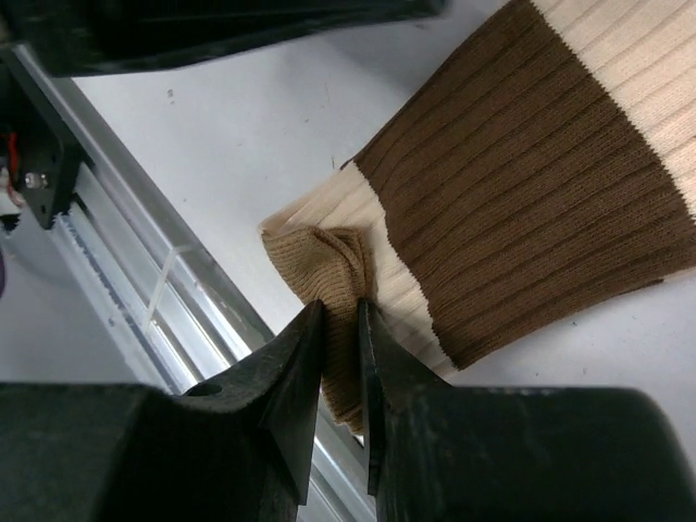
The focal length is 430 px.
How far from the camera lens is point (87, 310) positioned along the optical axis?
276 millimetres

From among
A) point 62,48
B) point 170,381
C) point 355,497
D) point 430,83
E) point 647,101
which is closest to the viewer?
point 62,48

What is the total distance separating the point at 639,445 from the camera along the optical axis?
31 millimetres

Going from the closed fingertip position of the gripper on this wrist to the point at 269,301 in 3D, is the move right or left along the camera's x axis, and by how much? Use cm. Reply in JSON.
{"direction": "left", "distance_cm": 3.3}

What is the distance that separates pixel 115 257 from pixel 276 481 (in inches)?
8.95

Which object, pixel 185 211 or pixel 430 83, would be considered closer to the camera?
pixel 430 83

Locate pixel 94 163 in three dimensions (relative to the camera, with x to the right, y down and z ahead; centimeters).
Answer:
(-15.8, -5.7, 25.4)

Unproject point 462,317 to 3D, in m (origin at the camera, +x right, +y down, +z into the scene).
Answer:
(0.031, 0.017, 0.126)

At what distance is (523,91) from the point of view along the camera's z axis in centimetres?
11.1

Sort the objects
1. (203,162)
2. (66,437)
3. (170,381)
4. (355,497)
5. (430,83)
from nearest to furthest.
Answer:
(66,437) → (430,83) → (355,497) → (203,162) → (170,381)

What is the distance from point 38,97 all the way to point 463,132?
28.7cm

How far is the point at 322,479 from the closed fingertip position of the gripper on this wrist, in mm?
82

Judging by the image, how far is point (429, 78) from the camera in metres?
0.126

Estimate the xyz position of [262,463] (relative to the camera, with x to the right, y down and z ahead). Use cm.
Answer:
(-1.3, 2.9, 6.0)

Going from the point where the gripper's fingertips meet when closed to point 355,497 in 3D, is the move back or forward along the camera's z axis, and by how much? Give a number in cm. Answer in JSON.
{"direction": "forward", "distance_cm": 2.1}

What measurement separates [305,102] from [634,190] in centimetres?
11.2

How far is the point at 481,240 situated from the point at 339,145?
0.063 meters

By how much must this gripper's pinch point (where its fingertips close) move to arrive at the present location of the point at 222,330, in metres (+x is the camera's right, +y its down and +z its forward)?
(-0.059, 0.016, 0.055)

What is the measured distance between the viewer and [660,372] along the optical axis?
0.351 feet

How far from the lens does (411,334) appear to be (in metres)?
0.139

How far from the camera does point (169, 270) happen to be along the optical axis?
0.727ft

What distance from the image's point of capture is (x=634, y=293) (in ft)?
0.354

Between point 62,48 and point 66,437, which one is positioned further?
point 62,48

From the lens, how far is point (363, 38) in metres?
0.141

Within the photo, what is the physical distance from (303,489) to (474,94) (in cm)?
11.0

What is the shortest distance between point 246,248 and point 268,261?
0.014 metres
